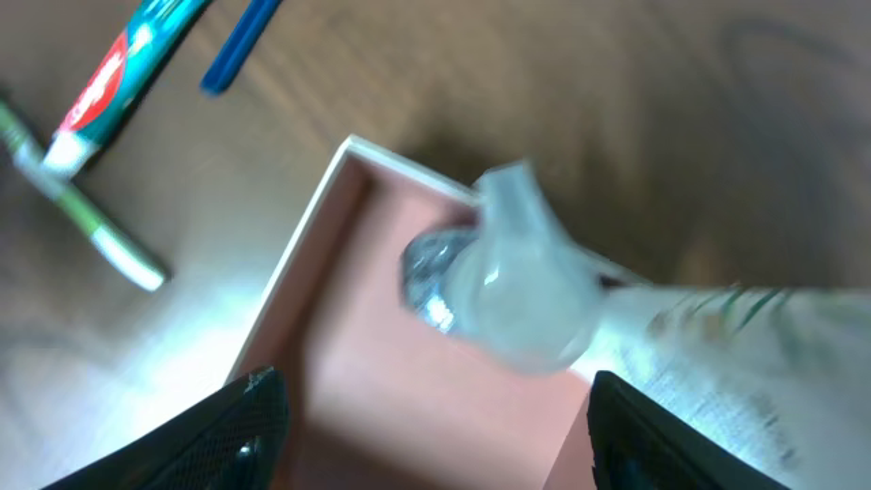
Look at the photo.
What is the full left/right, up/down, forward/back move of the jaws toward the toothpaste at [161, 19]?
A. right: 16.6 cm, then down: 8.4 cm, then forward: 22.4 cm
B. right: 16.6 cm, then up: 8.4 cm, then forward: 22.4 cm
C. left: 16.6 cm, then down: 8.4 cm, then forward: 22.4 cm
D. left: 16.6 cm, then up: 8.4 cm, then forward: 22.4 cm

D

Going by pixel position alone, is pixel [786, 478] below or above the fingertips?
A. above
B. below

B

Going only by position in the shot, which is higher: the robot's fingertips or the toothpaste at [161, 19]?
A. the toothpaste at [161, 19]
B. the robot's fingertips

A

